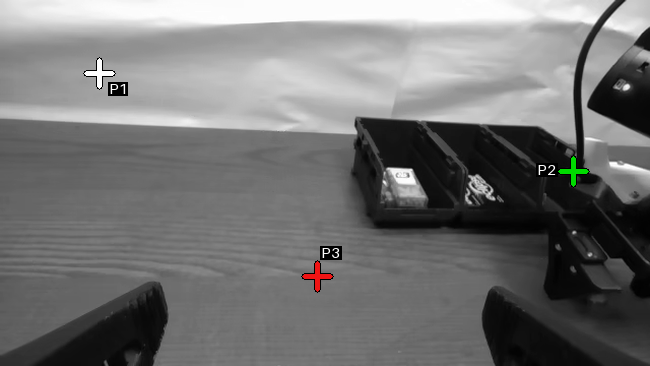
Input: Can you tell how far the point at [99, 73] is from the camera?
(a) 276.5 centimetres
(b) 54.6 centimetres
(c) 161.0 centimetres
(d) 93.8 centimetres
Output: b
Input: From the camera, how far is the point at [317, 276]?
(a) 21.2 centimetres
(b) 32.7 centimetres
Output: b
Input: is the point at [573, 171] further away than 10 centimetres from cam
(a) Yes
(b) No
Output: a
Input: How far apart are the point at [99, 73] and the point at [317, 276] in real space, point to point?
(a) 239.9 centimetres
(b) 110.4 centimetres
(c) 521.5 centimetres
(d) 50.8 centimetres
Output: d
